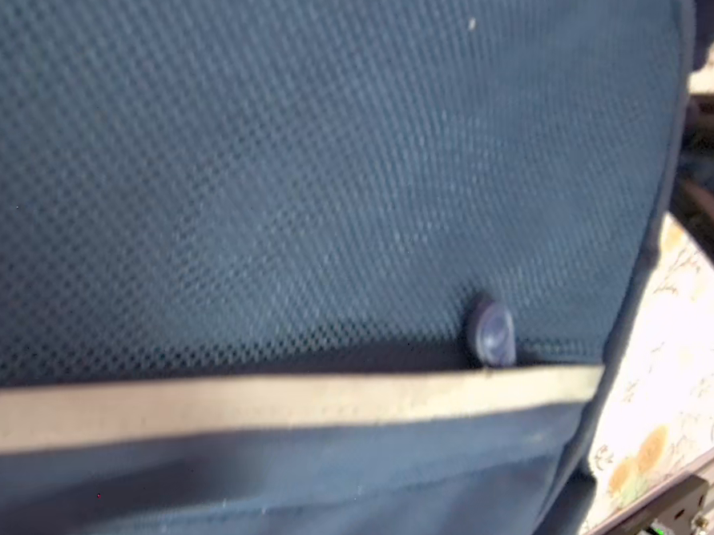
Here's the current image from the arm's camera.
**Question:** Range to the surface at x=134, y=509?
(A) 6.1 cm
(B) 4.2 cm
(C) 2.8 cm
(D) 8.9 cm
**Answer:** D

**Question:** The surface at x=302, y=263 is less than 4 cm from camera, true?
(A) No
(B) Yes
**Answer:** A

**Question:** Is the surface at x=379, y=204 farther from the camera than the surface at x=190, y=158, or is it the other way around?
(A) the surface at x=379, y=204
(B) the surface at x=190, y=158
**Answer:** A

**Question:** What is the distance between the camera and the surface at x=410, y=397?
(A) 2.6 cm
(B) 12.3 cm
(C) 5.6 cm
**Answer:** B

